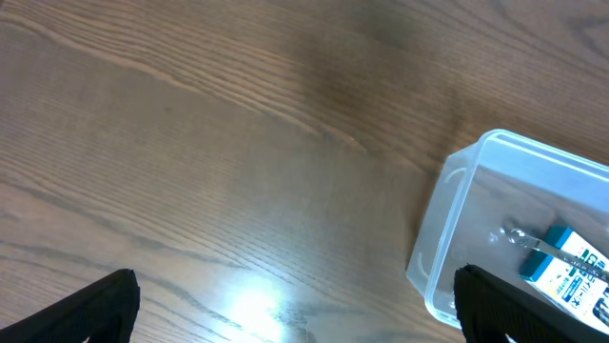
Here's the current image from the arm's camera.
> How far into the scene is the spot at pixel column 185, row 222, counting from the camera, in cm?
37.6 centimeters
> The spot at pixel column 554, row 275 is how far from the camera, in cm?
34.0 centimeters
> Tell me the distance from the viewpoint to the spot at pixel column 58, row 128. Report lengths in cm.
38.5 centimeters
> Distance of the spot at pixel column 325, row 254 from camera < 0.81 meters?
yep
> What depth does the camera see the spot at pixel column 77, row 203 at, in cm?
37.7 centimeters
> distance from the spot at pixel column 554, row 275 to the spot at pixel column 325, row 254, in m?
0.255 meters
